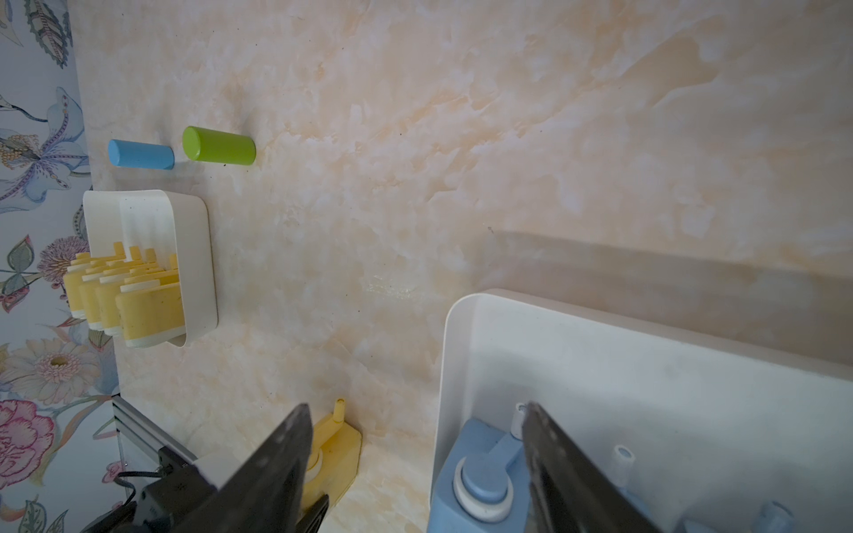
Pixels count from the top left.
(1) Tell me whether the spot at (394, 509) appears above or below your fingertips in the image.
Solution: below
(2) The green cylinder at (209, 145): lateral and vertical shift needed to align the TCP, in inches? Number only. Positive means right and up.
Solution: -7.9, +1.9
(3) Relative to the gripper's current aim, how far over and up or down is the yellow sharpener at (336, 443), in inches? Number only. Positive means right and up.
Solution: -3.0, -7.1
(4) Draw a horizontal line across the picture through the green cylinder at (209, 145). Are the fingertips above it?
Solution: no
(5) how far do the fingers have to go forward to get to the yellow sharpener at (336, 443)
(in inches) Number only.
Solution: 4.4
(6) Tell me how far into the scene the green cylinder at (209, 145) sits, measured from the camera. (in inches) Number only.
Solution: 11.2
